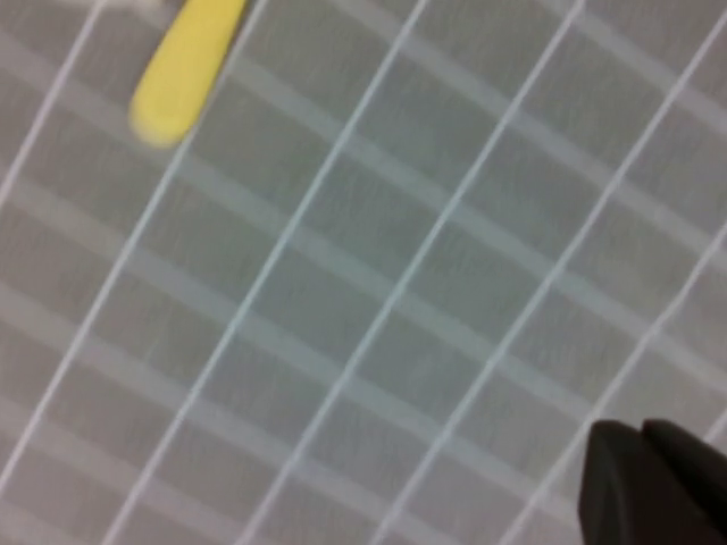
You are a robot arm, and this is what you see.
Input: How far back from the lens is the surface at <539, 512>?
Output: approx. 30.8 cm
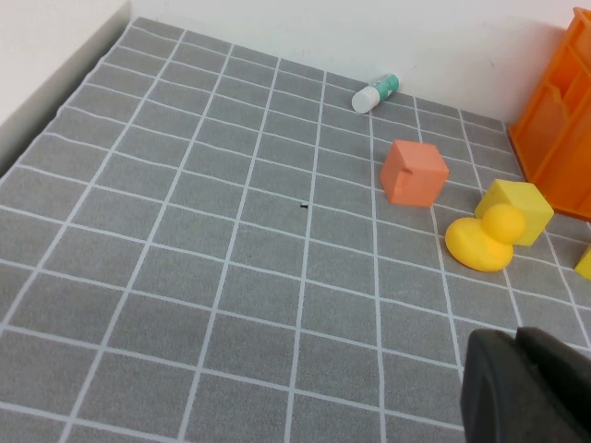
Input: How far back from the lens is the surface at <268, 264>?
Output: approx. 36.5 cm
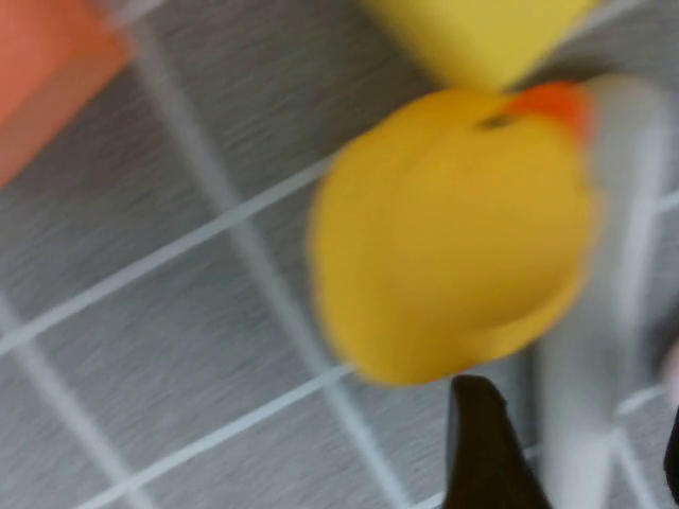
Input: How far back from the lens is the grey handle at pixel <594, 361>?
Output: approx. 14.8 cm
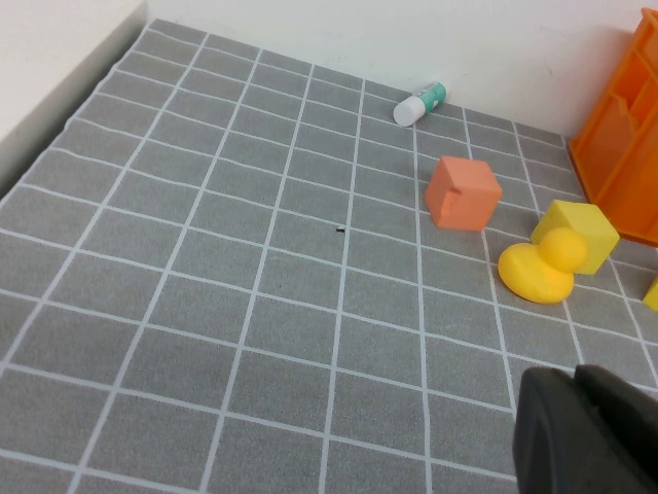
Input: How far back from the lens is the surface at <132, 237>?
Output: approx. 36.7 cm
